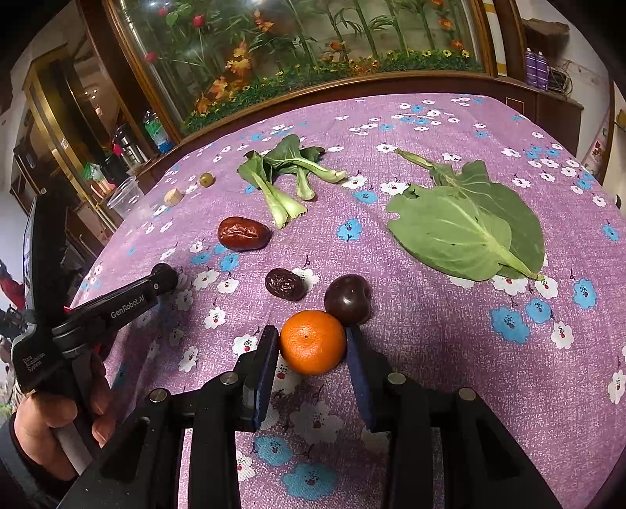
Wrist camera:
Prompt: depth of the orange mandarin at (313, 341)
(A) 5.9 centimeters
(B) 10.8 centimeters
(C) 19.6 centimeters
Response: B

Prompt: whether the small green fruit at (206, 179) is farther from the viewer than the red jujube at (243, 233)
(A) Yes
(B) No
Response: A

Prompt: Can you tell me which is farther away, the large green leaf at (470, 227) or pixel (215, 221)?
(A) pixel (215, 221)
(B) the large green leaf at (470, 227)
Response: A

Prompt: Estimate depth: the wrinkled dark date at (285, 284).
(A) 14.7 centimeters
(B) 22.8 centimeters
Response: A

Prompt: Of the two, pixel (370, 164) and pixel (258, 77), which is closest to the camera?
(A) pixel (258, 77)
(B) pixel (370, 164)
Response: B

